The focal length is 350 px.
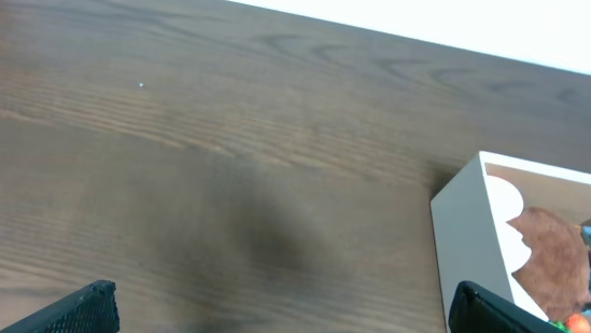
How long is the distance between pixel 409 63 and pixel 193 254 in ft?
1.57

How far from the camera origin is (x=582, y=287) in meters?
0.32

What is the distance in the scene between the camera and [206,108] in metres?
0.46

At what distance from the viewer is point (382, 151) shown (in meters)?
0.47

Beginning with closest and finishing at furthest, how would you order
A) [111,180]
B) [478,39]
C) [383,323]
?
1. [383,323]
2. [111,180]
3. [478,39]

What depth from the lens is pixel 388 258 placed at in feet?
1.25

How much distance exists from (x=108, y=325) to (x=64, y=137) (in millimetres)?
379

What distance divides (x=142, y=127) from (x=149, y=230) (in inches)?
5.52

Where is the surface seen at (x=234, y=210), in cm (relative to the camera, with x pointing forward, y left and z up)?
(37.7, 6.7, -4.8)

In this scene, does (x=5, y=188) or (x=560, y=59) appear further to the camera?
(x=560, y=59)

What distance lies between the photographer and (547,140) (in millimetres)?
556

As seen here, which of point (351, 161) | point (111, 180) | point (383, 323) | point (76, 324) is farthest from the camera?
point (351, 161)

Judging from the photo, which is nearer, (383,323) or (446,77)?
(383,323)

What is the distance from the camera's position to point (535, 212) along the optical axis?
0.36 m

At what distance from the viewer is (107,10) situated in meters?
0.55

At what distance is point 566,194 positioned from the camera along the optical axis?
0.38 metres

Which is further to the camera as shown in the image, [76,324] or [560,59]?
[560,59]

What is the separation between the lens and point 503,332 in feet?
0.24

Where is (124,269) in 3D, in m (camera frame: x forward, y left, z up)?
(0.317, 0.161, -0.097)

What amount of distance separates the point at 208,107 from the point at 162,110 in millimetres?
59

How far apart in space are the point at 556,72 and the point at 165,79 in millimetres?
705

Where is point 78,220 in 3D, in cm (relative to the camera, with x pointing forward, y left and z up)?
(33.6, 21.7, -5.4)

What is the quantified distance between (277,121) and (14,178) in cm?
30.3
